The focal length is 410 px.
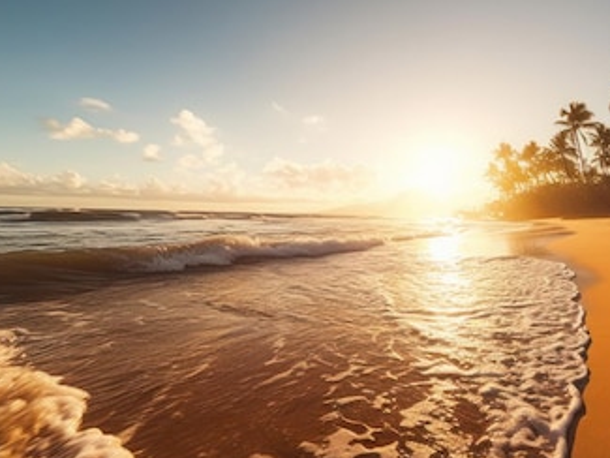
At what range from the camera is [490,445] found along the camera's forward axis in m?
1.98

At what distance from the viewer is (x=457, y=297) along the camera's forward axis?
5.45 m

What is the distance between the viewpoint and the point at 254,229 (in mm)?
23847

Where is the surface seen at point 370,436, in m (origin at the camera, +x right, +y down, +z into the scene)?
(0.39, 1.17, 2.28)

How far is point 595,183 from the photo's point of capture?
46617 mm

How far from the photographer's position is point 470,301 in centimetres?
516

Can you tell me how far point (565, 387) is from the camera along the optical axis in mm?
2416

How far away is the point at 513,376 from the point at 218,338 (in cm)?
293

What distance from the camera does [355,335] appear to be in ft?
13.8

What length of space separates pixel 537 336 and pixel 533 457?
6.51ft

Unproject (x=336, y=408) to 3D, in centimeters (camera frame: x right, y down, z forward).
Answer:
(24, 117, 269)

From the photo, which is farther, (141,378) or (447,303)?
(447,303)

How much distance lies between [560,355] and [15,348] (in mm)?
5049

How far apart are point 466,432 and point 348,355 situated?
1580 millimetres

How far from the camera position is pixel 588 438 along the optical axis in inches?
73.2

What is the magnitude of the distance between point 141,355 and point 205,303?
217cm

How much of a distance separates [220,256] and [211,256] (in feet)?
0.70

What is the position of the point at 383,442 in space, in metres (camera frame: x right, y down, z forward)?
(0.45, 1.17, 2.20)

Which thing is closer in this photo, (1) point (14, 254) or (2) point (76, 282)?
(2) point (76, 282)

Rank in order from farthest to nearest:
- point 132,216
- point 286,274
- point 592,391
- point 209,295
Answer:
point 132,216, point 286,274, point 209,295, point 592,391

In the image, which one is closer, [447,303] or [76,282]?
[447,303]

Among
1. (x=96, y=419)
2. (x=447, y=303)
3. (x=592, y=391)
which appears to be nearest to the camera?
(x=592, y=391)

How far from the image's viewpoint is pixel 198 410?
291 cm
